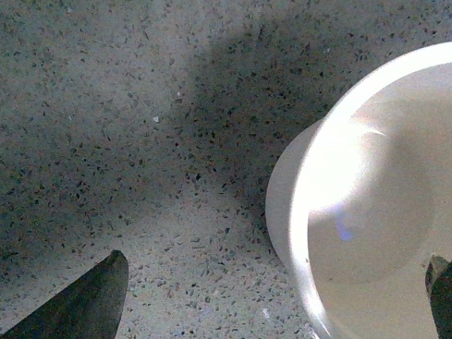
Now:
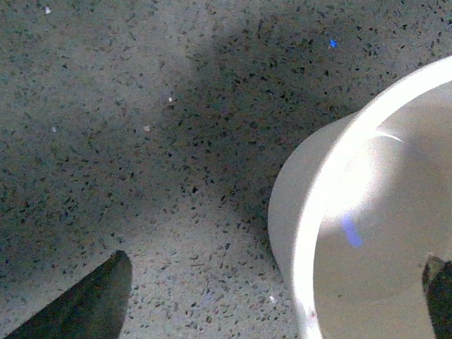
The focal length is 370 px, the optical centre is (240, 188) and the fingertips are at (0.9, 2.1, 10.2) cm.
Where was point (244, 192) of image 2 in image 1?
[244, 181]
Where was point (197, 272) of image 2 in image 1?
[198, 254]
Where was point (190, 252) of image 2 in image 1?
[192, 235]
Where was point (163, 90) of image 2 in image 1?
[172, 84]
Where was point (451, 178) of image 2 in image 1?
[434, 173]
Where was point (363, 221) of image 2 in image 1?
[353, 211]
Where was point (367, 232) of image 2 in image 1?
[356, 221]
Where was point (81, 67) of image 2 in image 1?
[98, 62]
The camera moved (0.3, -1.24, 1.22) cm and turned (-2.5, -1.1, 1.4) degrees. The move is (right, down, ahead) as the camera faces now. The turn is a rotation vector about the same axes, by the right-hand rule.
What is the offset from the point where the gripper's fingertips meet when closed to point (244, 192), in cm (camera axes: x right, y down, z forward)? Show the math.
Same point in image 1: (244, 181)
Lens distortion: small
Without the rotation = (244, 181) rotated by (2.5, 1.1, -1.4) degrees = (251, 165)
Parallax in y = 165 - 192 = -27 px
Pixels from centre = 165 - 188 = -23 px
Depth = (focal length * move down - pixels from centre * move ahead) / parallax = (370 * (-1.24) - (-23) * 1.22) / (-27) = (-458.8 - (-28.06)) / (-27) = -430.74 / (-27) = 16.0 cm
Right of the camera = (x - centre x) * depth / focal length = (244 - 240) * 16.0 / 370 = 0.2 cm
Down from the camera = (y - centre y) * depth / focal length = (192 - 188) * 16.0 / 370 = 0.2 cm
From the fingertips = (right, down, depth) - fingertips = (0.2, 0.2, 16.0) - (0.9, 2.1, 10.2) = (-0.7, -1.9, 5.8) cm
Would closing now pinch that exact spot? no
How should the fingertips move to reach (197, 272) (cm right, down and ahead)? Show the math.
Same point in image 1: (198, 254)
Lens distortion: small
Without the rotation = (198, 254) rotated by (2.5, 1.1, -1.4) degrees = (207, 238)
Parallax in y = 238 - 272 = -34 px
Pixels from centre = 238 - 188 = 50 px
Depth = (focal length * move down - pixels from centre * move ahead) / parallax = (370 * (-1.24) - 50 * 1.22) / (-34) = (-458.8 - 61) / (-34) = -519.8 / (-34) = 15.3 cm
Right of the camera = (x - centre x) * depth / focal length = (197 - 240) * 15.3 / 370 = -1.8 cm
Down from the camera = (y - centre y) * depth / focal length = (272 - 188) * 15.3 / 370 = 3.5 cm
From the fingertips = (right, down, depth) - fingertips = (-1.8, 3.5, 15.3) - (0.9, 2.1, 10.2) = (-2.7, 1.4, 5.1) cm
Would closing now pinch that exact spot? no
